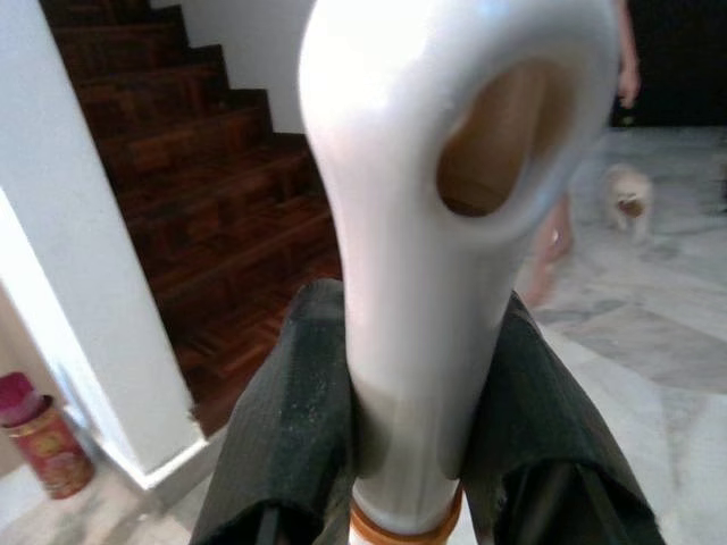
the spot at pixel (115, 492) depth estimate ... 1.051 metres
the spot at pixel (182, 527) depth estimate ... 0.947 metres
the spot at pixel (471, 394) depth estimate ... 0.066 metres
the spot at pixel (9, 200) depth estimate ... 0.692 metres
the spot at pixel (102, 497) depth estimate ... 1.042 metres
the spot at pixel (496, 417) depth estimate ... 0.064 metres
